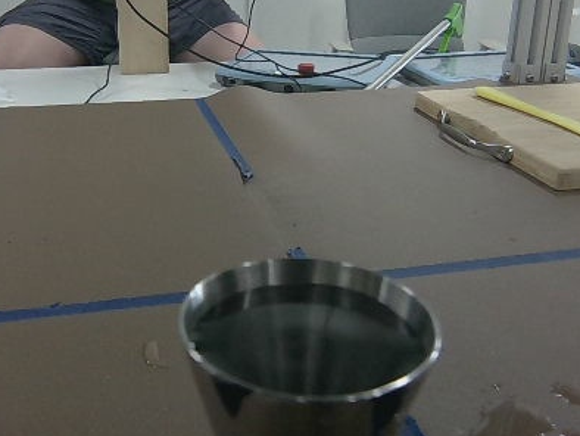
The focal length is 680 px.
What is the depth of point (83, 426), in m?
0.265
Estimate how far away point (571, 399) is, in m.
0.281
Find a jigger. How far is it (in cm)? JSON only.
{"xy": [311, 351], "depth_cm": 14.3}
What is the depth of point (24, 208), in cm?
46.3
